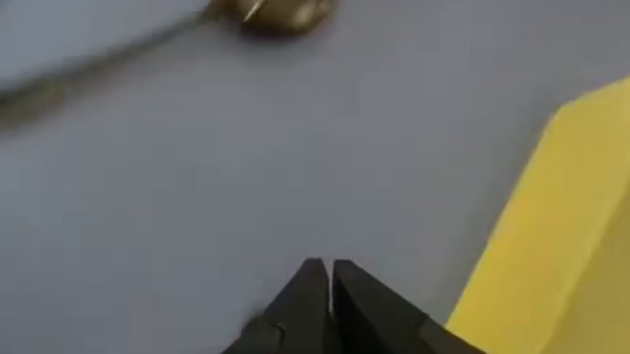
Question: If you measured from the camera, would the surface at 322,304 or the surface at 372,133 be closer?
Answer: the surface at 322,304

Question: So is the surface at 113,167 further from the camera than 0.086 metres, would you say?
Answer: yes

Question: The all-metal spoon seen at 148,41 — depth?
Answer: about 0.194 metres

Question: the surface at 498,158 further from lens than the surface at 586,152
Answer: yes

Question: i need the depth for the surface at 609,53
Answer: about 0.227 metres

Question: Measure how far the all-metal spoon seen at 148,41 and the surface at 372,133 are from each other.
Answer: about 0.108 metres

Question: If I'm looking through this camera, how far away is the surface at 237,317?
Answer: about 0.209 metres

